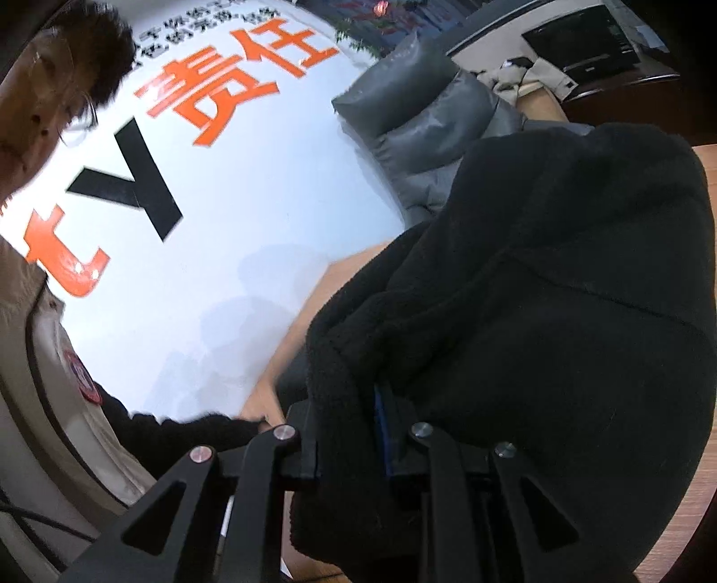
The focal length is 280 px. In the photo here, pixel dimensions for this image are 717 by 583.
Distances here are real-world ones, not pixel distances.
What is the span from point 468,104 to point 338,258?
2.624 feet

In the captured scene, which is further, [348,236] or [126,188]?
[348,236]

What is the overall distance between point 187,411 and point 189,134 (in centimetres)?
101.4

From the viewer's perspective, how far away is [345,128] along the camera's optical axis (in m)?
1.096

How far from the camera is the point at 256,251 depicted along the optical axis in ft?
2.999

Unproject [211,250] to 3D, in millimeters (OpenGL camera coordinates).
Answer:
(-455, 187, -836)

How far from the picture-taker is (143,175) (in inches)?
27.51

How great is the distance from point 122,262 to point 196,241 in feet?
0.922

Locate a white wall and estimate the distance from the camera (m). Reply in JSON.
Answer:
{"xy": [251, 215], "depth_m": 0.904}

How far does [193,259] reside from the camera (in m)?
0.806

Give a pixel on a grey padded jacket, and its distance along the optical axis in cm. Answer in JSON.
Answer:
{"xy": [426, 121], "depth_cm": 83.1}

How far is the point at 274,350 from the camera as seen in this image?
0.940 m

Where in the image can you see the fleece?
[560, 314]

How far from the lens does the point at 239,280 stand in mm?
884

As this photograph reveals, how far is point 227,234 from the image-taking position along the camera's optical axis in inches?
34.01

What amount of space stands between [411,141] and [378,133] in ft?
0.441

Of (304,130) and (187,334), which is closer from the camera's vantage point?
(187,334)

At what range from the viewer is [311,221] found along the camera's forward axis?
3.331ft

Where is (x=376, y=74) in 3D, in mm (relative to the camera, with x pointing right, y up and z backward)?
(112, 870, -758)

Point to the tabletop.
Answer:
[708, 166]
